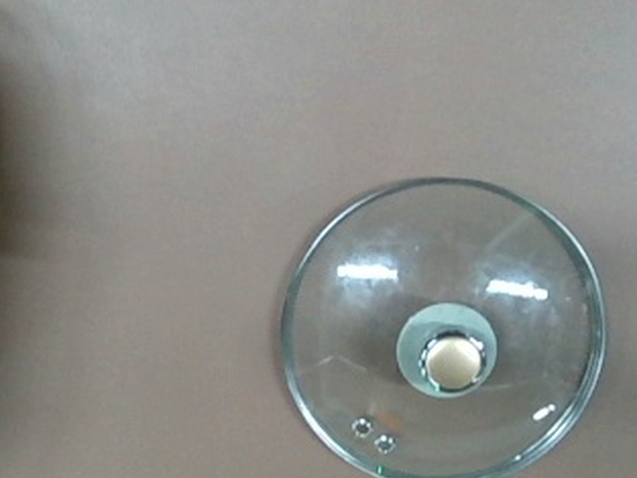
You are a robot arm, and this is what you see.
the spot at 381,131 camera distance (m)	0.579
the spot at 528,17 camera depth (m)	0.569
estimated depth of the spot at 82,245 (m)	0.589
